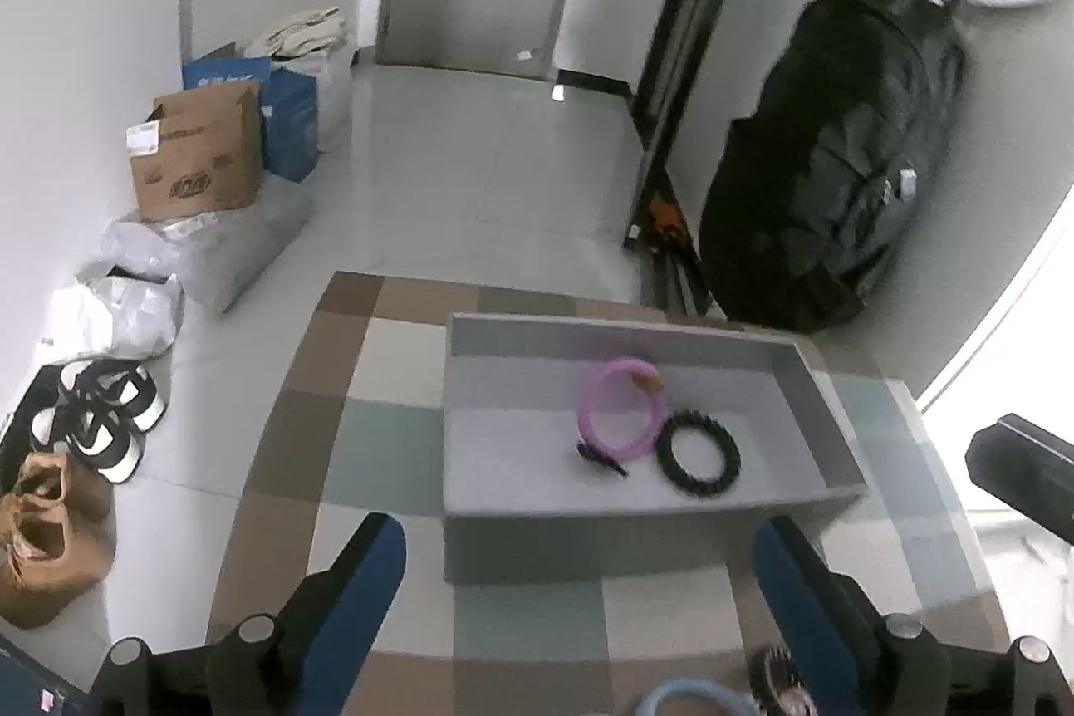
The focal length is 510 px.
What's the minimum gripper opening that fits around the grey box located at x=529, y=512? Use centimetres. 11.5 centimetres
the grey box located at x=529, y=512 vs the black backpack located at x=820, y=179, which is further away the black backpack
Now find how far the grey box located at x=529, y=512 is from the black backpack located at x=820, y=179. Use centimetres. 45.5 centimetres
